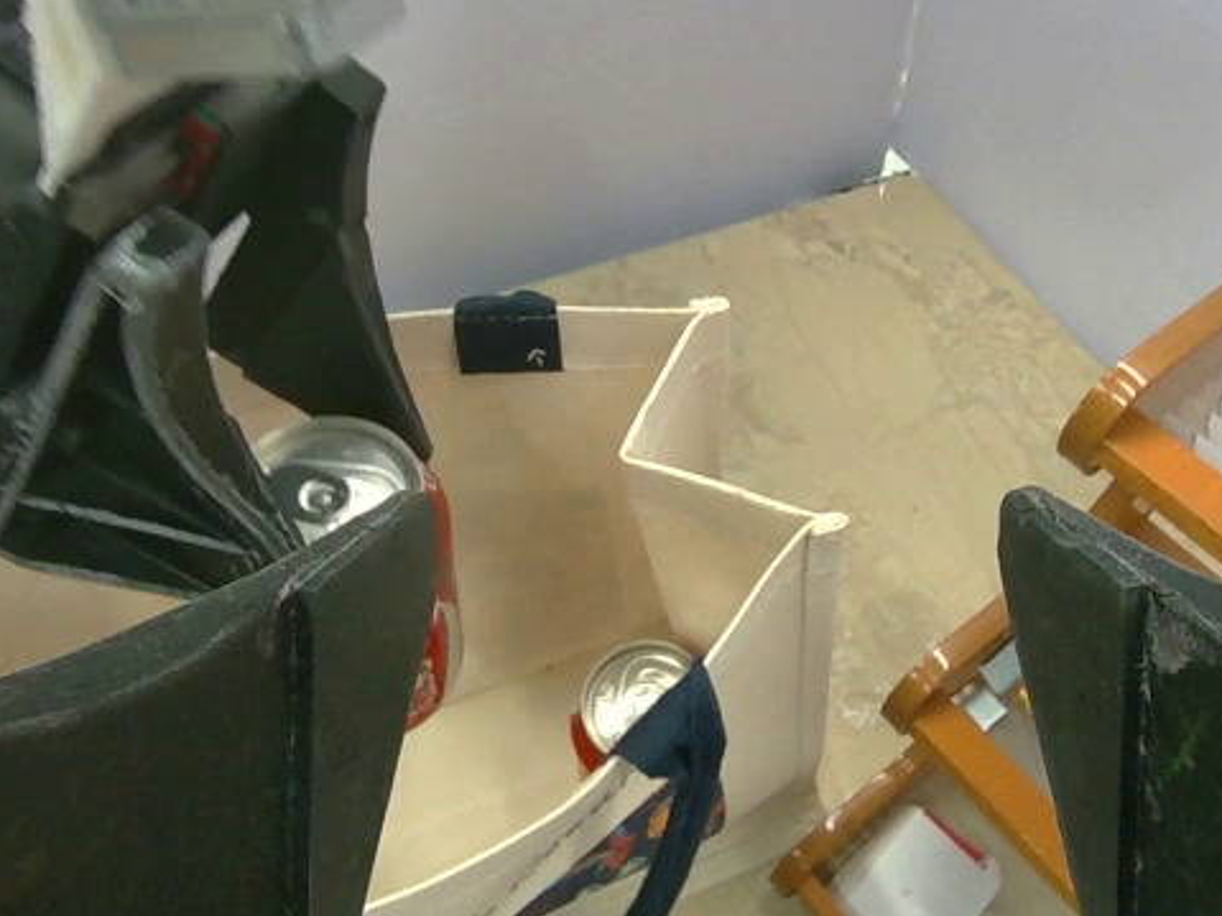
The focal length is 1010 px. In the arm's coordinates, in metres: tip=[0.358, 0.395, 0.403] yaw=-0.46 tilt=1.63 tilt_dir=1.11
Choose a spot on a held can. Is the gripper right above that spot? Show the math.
Held can: pixel (345, 450)
Where the gripper would land: below the image
Offset right in the image ~ -0.103 m
Offset up in the image ~ 0.092 m
Image right, in the arm's axes = (cos(yaw), sin(yaw)) = (cos(-0.46), sin(-0.46)) = (0.896, -0.444)
Image up, in the arm's axes = (-sin(yaw), cos(yaw)) = (0.444, 0.896)
Move = offset right * image right + offset up * image up = -0.103 * (0.896, -0.444) + 0.092 * (0.444, 0.896) = (-0.051, 0.128) m
Target = tip + move = (0.358, 0.395) + (-0.051, 0.128) = (0.307, 0.523) m
Length of the move = sqrt((-0.051)**2 + 0.128**2) = 0.138 m
Lined up (within 0.02 m)? 0.138 >= 0.02, so no
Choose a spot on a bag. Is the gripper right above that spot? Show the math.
Bag: pixel (713, 452)
Where the gripper would land: below the image
Offset right in the image ~ 0.006 m
Offset up in the image ~ 0.173 m
Image right, in the arm's axes = (cos(yaw), sin(yaw)) = (cos(-0.46), sin(-0.46)) = (0.896, -0.444)
Image up, in the arm's axes = (-sin(yaw), cos(yaw)) = (0.444, 0.896)
Move = offset right * image right + offset up * image up = 0.006 * (0.896, -0.444) + 0.173 * (0.444, 0.896) = (0.082, 0.152) m
Target = tip + move = (0.358, 0.395) + (0.082, 0.152) = (0.440, 0.547) m
Length of the move = sqrt(0.082**2 + 0.152**2) = 0.173 m
Lined up (within 0.02 m)? 0.173 >= 0.02, so no
